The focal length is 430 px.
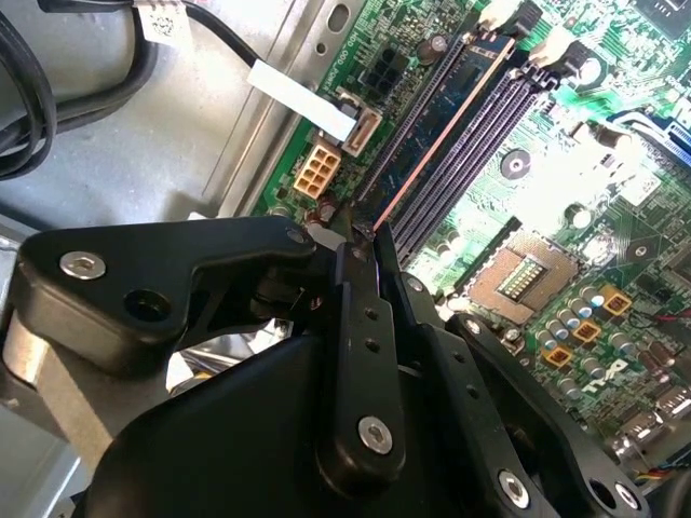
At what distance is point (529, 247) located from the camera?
18.5 centimetres

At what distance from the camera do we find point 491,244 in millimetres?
184

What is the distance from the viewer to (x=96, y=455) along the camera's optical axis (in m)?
0.060

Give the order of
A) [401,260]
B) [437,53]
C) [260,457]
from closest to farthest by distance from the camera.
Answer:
[260,457]
[437,53]
[401,260]

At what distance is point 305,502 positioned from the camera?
57 millimetres

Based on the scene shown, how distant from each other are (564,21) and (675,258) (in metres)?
0.119

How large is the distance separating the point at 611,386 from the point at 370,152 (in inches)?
7.34

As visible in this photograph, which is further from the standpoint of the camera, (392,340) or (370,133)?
(370,133)

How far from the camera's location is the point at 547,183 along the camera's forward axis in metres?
0.172

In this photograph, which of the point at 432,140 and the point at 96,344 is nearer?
the point at 96,344

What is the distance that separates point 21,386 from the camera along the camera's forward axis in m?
0.072

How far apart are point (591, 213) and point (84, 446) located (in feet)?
0.622

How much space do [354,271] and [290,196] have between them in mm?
66

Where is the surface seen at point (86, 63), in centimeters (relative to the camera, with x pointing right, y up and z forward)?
(-9.7, 7.4, 15.9)

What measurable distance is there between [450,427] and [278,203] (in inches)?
4.66

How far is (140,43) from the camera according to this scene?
153 millimetres

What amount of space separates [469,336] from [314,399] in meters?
0.054

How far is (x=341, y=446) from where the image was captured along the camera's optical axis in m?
0.060

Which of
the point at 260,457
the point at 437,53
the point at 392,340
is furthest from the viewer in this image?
the point at 437,53

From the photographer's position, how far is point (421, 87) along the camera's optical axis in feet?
0.494

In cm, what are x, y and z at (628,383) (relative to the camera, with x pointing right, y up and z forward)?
(15.3, -6.8, 22.8)

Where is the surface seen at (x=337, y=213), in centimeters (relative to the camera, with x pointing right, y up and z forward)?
(-0.3, 1.7, 16.3)

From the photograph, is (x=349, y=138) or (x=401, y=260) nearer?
(x=349, y=138)
